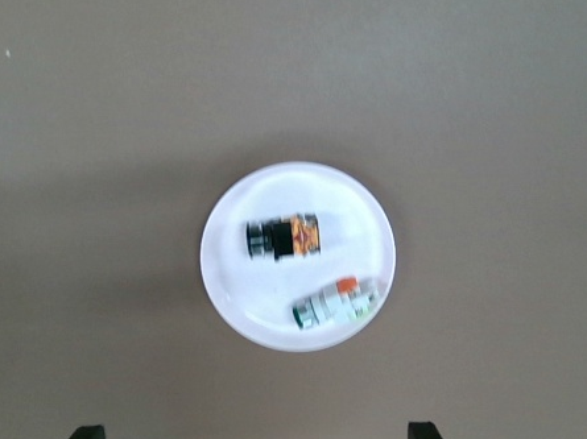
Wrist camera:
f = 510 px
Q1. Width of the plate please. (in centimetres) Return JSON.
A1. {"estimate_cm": 18.5}

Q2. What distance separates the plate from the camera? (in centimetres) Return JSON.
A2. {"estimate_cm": 50.6}

